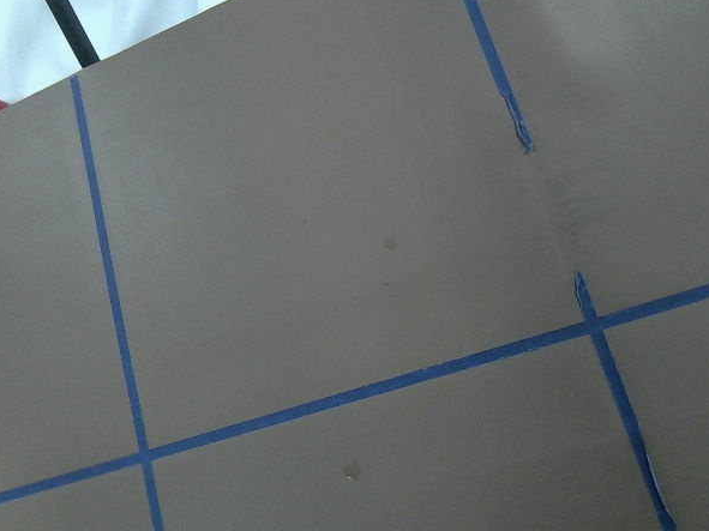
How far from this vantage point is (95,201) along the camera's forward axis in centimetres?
56.2

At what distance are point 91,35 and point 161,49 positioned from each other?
217mm

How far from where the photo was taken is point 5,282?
0.580 meters

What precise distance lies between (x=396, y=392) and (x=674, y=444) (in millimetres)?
204

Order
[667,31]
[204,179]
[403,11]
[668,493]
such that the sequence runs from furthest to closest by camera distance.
1. [204,179]
2. [403,11]
3. [667,31]
4. [668,493]

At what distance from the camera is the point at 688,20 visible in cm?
43.0

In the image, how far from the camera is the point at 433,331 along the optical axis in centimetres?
45.2

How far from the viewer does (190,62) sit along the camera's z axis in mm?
553

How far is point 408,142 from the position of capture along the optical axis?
0.480 metres

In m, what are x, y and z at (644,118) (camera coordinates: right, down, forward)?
(0.225, -0.114, 0.430)

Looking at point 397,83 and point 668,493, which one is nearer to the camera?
point 668,493

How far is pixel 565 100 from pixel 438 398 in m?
0.261

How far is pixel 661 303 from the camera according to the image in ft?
1.341

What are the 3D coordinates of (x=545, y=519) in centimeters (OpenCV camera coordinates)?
(14.1, 18.8, 41.1)

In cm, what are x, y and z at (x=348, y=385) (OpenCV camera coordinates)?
(-0.5, 10.0, 46.6)

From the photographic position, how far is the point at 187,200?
53.3 centimetres

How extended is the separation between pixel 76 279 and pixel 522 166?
0.435 meters

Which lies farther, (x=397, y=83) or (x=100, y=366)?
(x=100, y=366)

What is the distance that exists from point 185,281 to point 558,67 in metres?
0.375

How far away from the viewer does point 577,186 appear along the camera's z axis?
0.437 metres

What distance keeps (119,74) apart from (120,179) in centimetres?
11.2

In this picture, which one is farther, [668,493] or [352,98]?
[352,98]

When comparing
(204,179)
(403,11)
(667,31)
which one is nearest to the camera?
(667,31)
